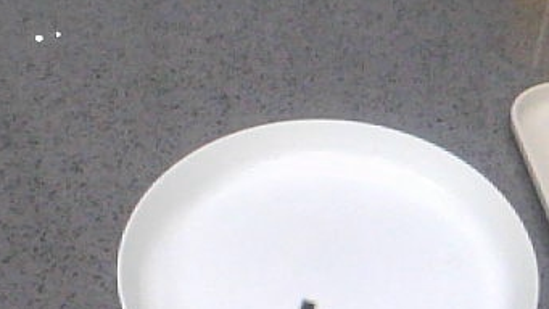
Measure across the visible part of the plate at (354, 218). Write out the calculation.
True size: about 18.5 cm
Opposite edges: (121, 240), (537, 292)
Apparent size = sqrt((537 - 121)^2 + (292 - 240)^2) = 419 px
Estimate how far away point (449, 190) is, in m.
0.40
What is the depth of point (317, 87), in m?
0.48
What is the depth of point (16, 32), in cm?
51.8
